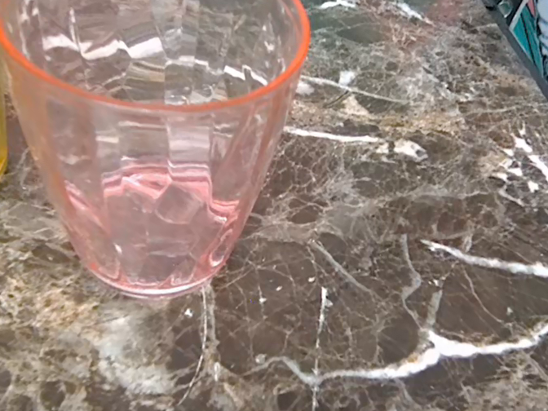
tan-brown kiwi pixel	No tan-brown kiwi in this image
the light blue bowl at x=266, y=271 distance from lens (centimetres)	Not in this picture
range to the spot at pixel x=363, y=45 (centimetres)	33.2
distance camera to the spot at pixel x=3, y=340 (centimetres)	17.9
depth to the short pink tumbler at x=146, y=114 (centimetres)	12.7
